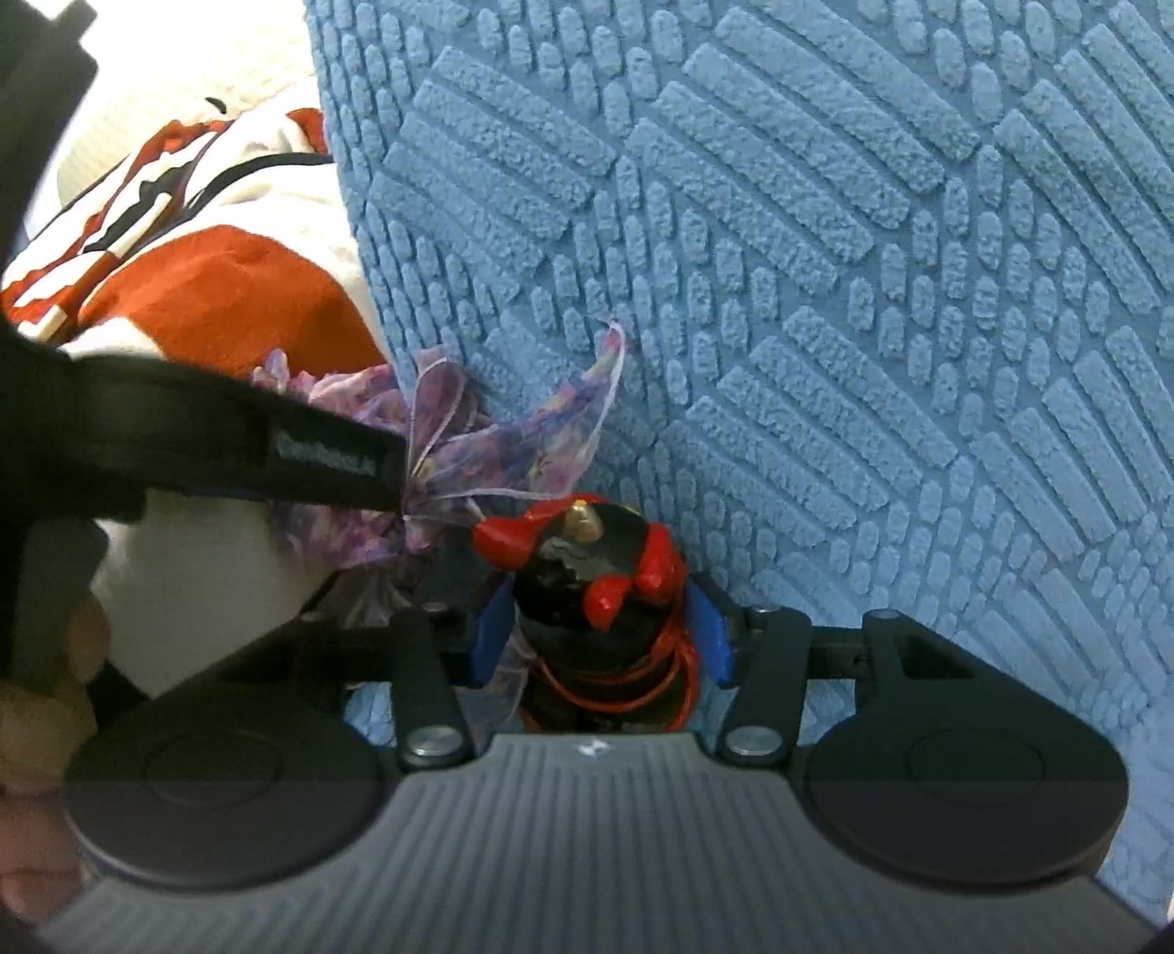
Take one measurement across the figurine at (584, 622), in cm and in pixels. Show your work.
Real size ≈ 3.8 cm
Edges: (526, 639), (682, 596)
Apparent size = √((682 - 526)² + (639 - 596)²) = 162 px
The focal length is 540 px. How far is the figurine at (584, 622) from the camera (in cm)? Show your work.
Depth = focal length × real size / apparent size = 540 × 3.8 / 162 = 12.7 cm
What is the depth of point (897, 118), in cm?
8.5
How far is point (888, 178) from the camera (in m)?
0.094
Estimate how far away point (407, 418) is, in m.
0.184
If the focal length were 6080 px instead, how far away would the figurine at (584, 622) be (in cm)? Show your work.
Depth = focal length × real size / apparent size = 6080 × 3.8 / 162 = 142.6 cm
